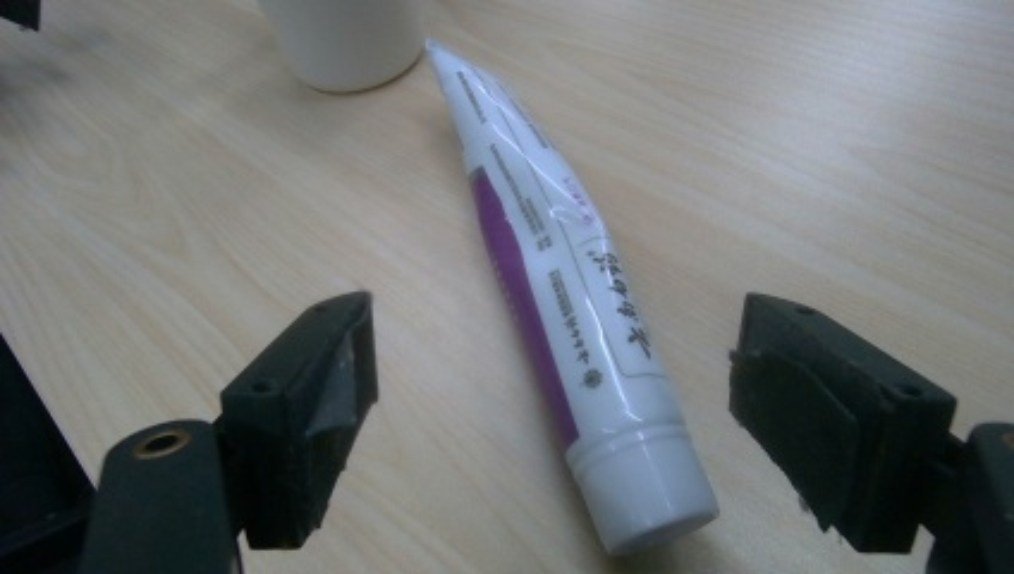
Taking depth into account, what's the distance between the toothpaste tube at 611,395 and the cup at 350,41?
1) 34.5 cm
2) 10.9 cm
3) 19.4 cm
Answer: 3) 19.4 cm
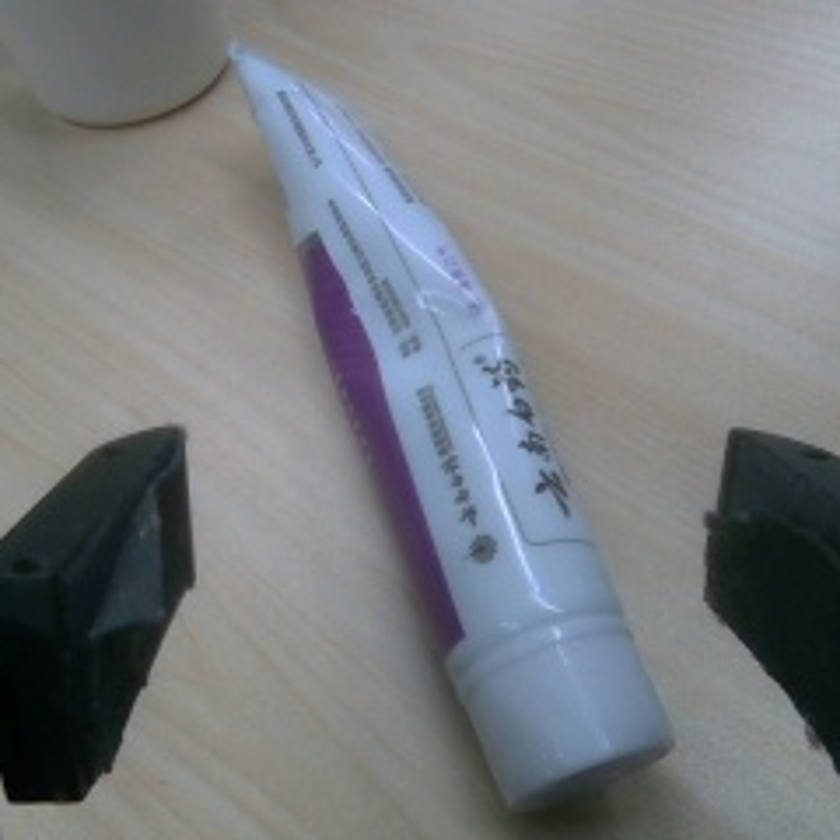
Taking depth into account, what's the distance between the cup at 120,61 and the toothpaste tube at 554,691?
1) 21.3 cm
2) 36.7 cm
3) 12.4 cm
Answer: 1) 21.3 cm
